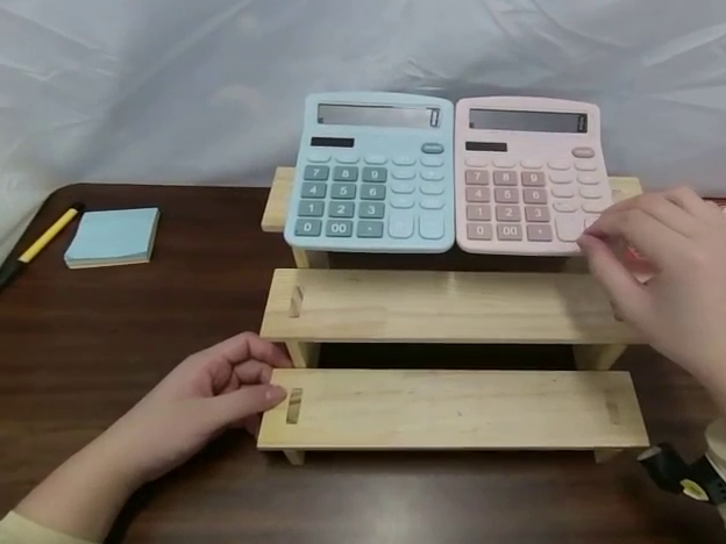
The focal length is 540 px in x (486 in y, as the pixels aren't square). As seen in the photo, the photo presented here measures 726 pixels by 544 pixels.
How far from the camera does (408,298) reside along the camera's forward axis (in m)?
0.43

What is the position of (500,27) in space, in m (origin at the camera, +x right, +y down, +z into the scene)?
(0.112, -0.224, 0.413)

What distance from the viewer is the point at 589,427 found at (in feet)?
1.37

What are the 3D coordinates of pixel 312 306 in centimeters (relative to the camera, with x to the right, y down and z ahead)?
(-3.7, 2.8, 43.1)

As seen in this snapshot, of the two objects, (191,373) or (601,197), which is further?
(191,373)

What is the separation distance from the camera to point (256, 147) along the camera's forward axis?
0.63 meters

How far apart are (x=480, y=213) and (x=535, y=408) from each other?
7.11 inches

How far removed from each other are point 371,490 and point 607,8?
46.4 centimetres

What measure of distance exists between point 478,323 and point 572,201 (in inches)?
4.94

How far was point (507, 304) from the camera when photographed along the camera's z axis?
422 millimetres

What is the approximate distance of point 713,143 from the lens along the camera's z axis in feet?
1.62

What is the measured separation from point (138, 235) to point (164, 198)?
7.4cm

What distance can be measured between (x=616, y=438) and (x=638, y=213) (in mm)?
210

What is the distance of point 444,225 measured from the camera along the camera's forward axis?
38.0 centimetres

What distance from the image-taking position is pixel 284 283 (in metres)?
0.44

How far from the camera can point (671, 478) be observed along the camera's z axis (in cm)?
36.0

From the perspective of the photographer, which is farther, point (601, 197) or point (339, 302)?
point (339, 302)

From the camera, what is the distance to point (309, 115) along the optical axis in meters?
0.42

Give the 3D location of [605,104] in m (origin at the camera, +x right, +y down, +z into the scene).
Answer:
(0.230, -0.176, 0.473)

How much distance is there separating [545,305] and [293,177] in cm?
22.6
